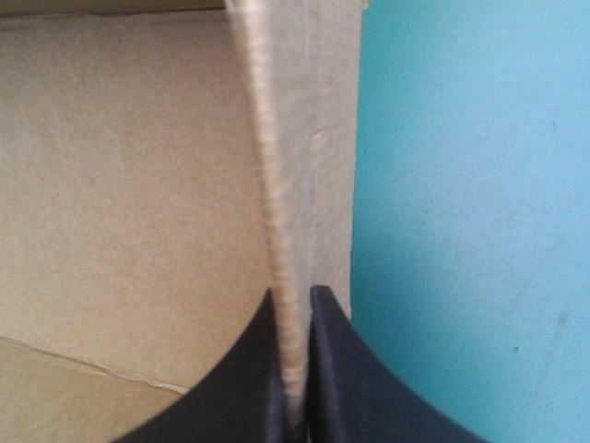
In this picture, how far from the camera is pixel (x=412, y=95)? Close to 39.7 centimetres.
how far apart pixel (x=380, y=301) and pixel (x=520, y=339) 10.1 centimetres
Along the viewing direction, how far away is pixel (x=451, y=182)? Estimated at 37.0 centimetres.
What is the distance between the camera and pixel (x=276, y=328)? Estimated at 9.4 centimetres.
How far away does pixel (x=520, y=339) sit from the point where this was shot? Roughly 32.8 centimetres.
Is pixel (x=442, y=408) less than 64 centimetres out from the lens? yep
